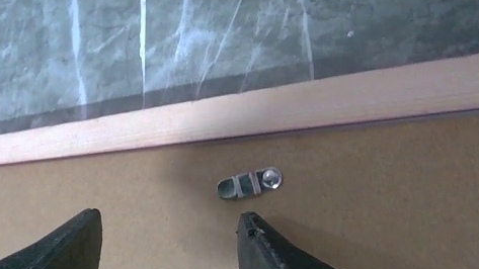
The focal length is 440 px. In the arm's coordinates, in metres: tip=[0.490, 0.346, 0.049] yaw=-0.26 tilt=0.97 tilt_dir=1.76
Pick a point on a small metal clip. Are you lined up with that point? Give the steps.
Small metal clip: at (245, 185)
Going straight down, the gripper lands at: (204, 213)
Gap right in the image ≈ 0.018 m
Gap up in the image ≈ 0.011 m
Image right, in the arm's axes = (cos(yaw), sin(yaw)) = (cos(-0.26), sin(-0.26)) = (0.966, -0.257)
Image up, in the arm's axes = (-sin(yaw), cos(yaw)) = (0.257, 0.966)
Move = gap right × image right + gap up × image up = 0.018 × (0.966, -0.257) + 0.011 × (0.257, 0.966) = (0.020, 0.006) m
Target = tip + move = (0.490, 0.346) + (0.020, 0.006) = (0.510, 0.352) m
Distance to move = √(0.020² + 0.006²) = 0.021 m
Lined up (within 0.02 m)? 0.021 ≥ 0.02, so no
